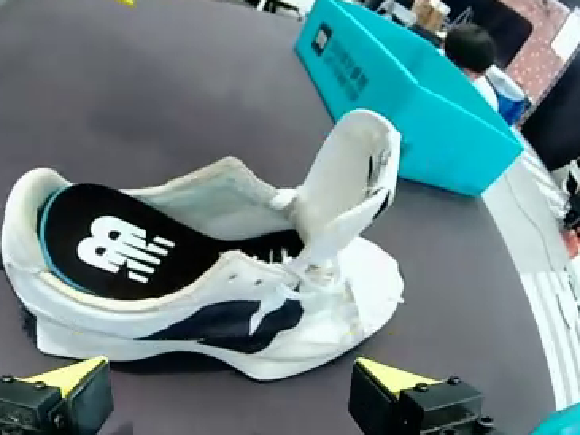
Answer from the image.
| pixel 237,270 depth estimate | 5.6 inches |
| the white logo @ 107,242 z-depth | 5.9 inches |
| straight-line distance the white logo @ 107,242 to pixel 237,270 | 2.7 inches |
